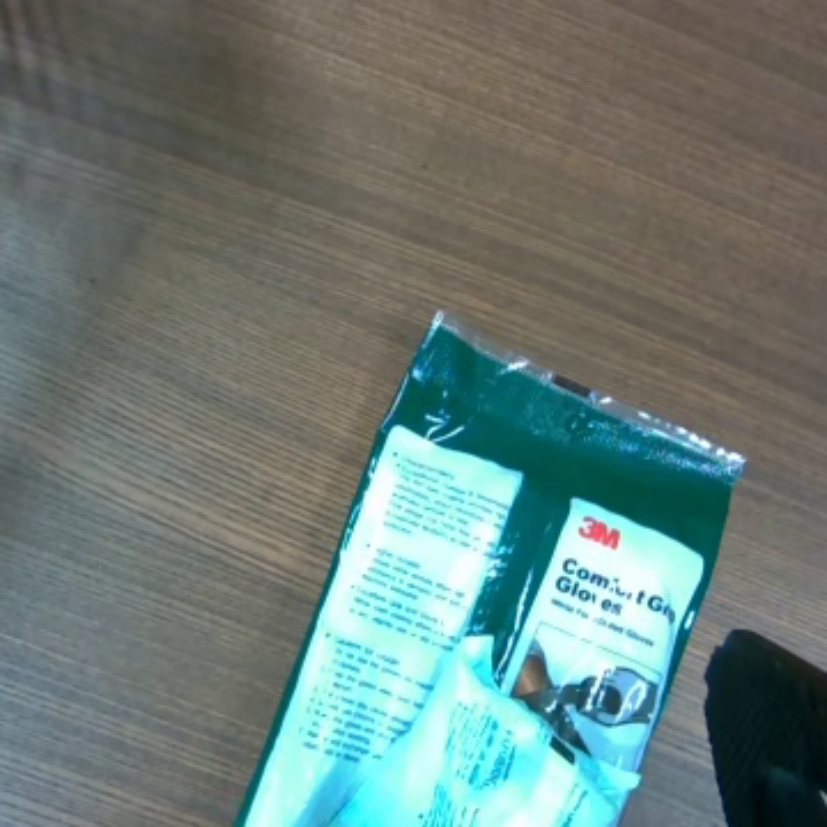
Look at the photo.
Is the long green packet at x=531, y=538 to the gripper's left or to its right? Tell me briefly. Right!
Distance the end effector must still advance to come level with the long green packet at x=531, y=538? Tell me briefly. Around 5.9 in to go.
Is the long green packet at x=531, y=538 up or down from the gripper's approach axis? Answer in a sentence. Go down.
